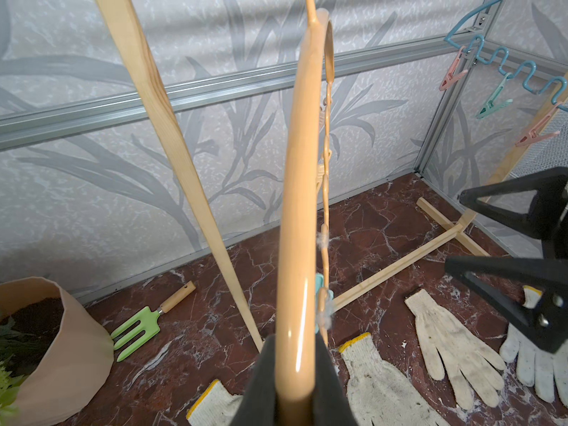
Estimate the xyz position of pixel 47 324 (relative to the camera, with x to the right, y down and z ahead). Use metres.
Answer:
(-0.416, 0.184, 0.443)

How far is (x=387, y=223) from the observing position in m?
0.697

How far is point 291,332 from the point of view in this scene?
0.066 m

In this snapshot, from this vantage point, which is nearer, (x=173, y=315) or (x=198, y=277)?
(x=173, y=315)

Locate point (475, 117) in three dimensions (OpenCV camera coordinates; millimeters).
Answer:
(558, -260, 664)

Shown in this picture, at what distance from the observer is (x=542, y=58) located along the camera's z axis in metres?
0.493

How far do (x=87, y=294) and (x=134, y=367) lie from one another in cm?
23.7

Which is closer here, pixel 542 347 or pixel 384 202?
pixel 542 347

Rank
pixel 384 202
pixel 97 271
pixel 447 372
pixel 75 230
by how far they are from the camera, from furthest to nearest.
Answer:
pixel 384 202 > pixel 97 271 > pixel 75 230 > pixel 447 372

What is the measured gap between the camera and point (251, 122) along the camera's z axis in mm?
511

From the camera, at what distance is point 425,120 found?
29.40 inches

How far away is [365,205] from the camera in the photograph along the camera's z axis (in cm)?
74.4

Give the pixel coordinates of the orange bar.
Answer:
[297, 221]

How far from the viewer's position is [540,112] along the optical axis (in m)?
0.413

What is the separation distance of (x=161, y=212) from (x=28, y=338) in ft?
0.921

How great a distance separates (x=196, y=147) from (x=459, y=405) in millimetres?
683

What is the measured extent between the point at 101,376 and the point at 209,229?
48.2 cm

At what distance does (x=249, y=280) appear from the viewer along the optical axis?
604 mm

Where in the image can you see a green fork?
(141,324)
